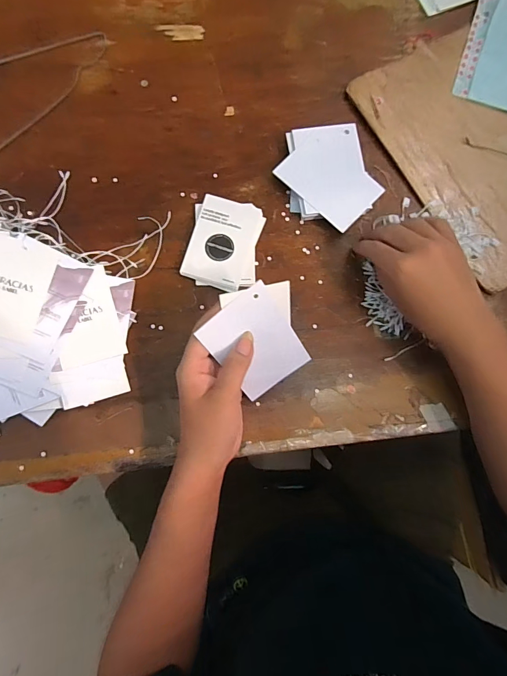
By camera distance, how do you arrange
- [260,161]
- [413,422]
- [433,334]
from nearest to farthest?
1. [433,334]
2. [413,422]
3. [260,161]

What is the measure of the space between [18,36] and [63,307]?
0.343m

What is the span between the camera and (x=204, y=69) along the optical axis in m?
0.434

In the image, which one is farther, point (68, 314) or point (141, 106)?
point (141, 106)

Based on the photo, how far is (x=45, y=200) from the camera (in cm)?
40.1

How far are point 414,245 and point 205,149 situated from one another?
0.820 feet

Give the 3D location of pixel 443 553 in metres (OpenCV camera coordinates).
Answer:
(0.246, 0.279, 0.484)

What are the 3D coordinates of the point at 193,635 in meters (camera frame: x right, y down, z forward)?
(-0.054, 0.266, 0.334)

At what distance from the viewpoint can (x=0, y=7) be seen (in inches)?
17.22

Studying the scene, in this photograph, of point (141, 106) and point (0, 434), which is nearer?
point (0, 434)

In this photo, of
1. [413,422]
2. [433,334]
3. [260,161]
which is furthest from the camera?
[260,161]

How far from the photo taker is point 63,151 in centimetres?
40.8

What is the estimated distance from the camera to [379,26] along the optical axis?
44.8 cm

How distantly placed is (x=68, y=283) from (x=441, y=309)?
339 mm

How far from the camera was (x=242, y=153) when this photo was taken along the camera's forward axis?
41.8 cm

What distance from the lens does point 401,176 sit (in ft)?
1.363

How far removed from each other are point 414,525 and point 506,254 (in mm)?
362

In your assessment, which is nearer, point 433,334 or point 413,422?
point 433,334

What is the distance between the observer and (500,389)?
12.66 inches

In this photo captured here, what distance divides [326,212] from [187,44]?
0.268 meters

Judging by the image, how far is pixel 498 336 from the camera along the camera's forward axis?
1.063 feet

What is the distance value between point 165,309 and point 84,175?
17.6 centimetres

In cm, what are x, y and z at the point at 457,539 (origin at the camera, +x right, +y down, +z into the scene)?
(26.3, 26.0, 48.1)
